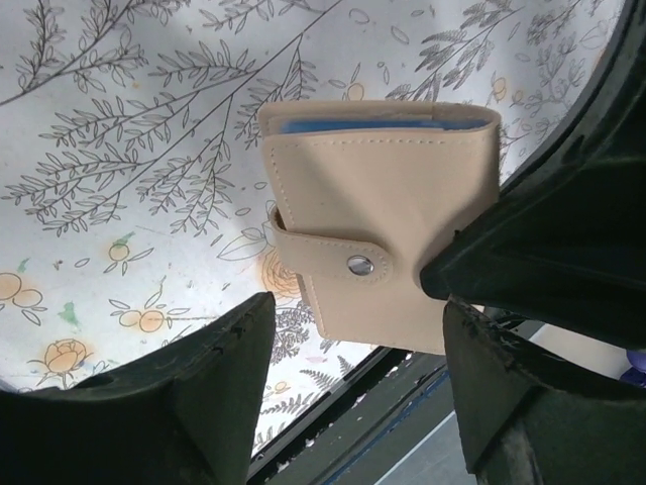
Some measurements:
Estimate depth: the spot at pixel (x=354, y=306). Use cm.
18.0 cm.
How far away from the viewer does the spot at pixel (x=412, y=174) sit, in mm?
Its depth is about 135 mm.
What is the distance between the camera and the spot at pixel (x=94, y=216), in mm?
It's 188 mm away.
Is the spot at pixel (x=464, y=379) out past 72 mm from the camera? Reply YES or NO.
YES
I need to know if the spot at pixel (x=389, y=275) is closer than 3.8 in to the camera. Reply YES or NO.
NO
